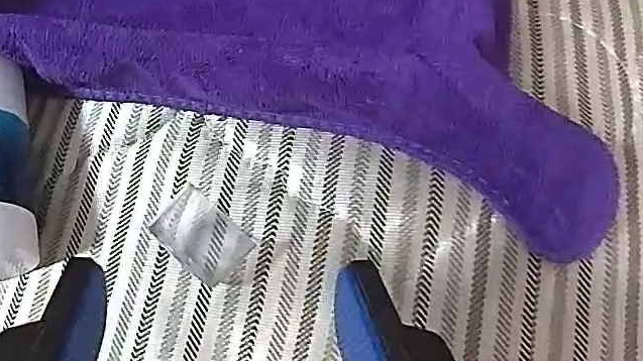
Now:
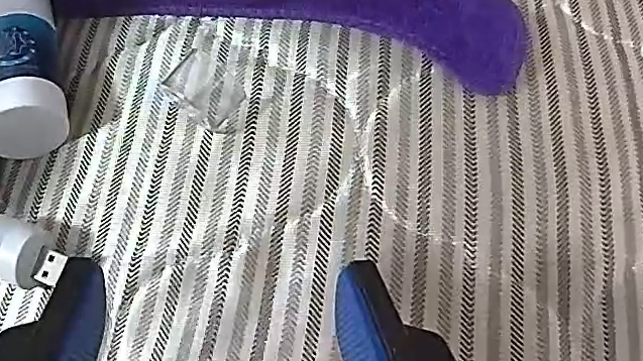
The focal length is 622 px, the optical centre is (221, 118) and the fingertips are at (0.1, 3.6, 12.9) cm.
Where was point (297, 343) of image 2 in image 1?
out of view
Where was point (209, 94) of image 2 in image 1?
[211, 230]
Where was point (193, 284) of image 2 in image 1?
out of view
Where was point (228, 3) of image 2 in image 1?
[241, 105]
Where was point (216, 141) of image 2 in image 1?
[216, 294]
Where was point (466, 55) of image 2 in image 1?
[540, 214]
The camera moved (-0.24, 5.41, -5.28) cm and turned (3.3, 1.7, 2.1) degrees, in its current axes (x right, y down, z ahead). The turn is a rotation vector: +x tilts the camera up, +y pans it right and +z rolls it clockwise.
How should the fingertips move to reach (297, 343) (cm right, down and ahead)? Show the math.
Same point in image 1: out of view, so can't triangulate
Depth ~ 18.3 cm
Right of the camera ~ 2.4 cm
Down from the camera ~ 7.0 cm
Offset = (right, down, depth) - fingertips = (2.4, 7.0, 18.3) - (0.1, 3.6, 12.9) = (2.3, 3.4, 5.4) cm
Would closing now pinch that exact spot? no
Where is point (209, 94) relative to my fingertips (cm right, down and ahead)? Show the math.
Same point in image 1: (211, 230)
Lens distortion: small
Corrected for the turn = (211, 230) rotated by (-3.3, -1.7, -2.1) degrees = (197, 268)
Disparity in y = 268 - 94 = 174 px
Pixels from centre = 268 - 118 = 150 px
Depth = (focal length * move down - pixels from centre * move ahead) / disparity = (622 * 5.41 - 150 * (-5.28)) / 174 = (3365.02 - (-792)) / 174 = 4157.02 / 174 = 23.9 cm
Right of the camera = (x - centre x) * depth / focal length = (209 - 221) * 23.9 / 622 = -0.5 cm
Down from the camera = (y - centre y) * depth / focal length = (94 - 118) * 23.9 / 622 = -0.9 cm
Offset = (right, down, depth) - fingertips = (-0.5, -0.9, 23.9) - (0.1, 3.6, 12.9) = (-0.6, -4.5, 11.0) cm
Would closing now pinch that exact spot? no
